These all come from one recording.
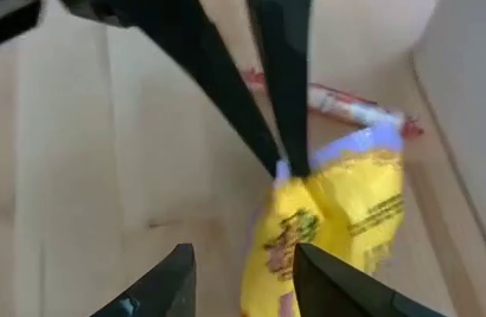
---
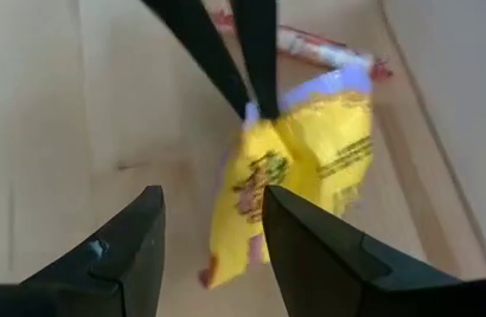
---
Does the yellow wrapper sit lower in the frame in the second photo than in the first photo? No
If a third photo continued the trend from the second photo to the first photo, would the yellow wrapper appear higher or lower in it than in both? Lower
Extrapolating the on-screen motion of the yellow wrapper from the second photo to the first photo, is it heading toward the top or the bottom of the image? The bottom
